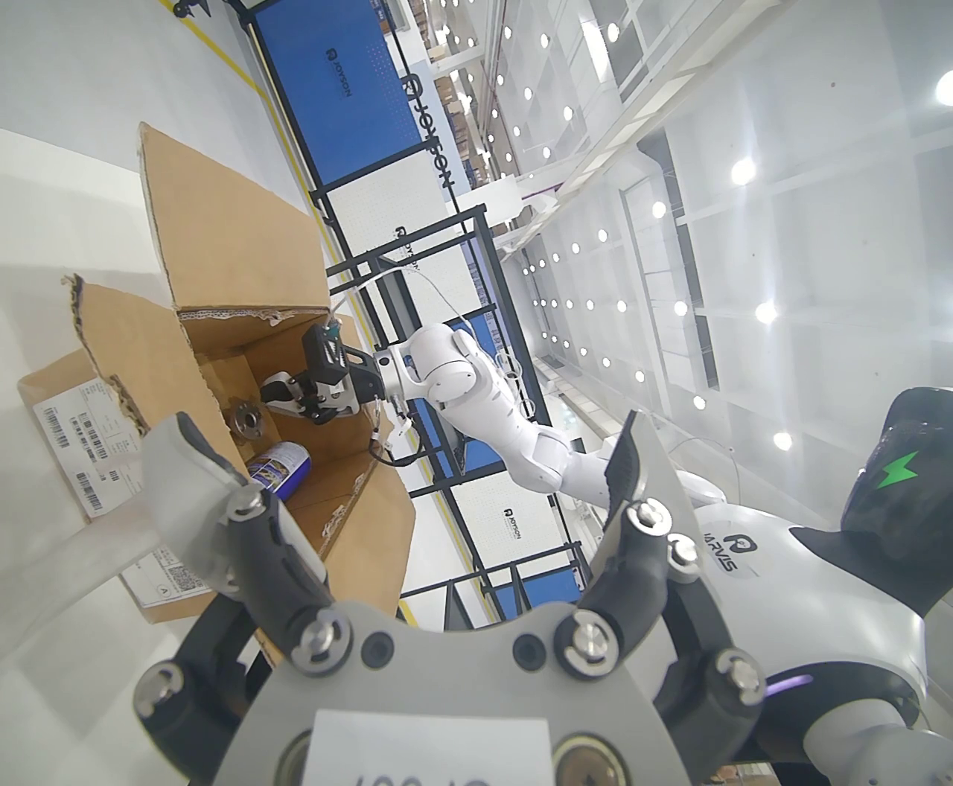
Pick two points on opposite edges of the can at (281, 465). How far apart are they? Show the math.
Physical size ~ 5.8 cm
Edge pixels: (266, 453), (301, 481)
Apparent size = sqrt((301 - 266)**2 + (481 - 453)**2) = 45 px
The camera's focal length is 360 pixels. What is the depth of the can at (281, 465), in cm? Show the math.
Distance = focal length * physical size / apparent size = 360 * 5.8 / 45 = 46.4 cm
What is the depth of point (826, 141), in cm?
302.3
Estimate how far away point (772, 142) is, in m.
3.401
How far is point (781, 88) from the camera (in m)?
3.155
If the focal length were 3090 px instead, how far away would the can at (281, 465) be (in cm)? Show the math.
Distance = focal length * physical size / apparent size = 3090 * 5.8 / 45 = 398.3 cm
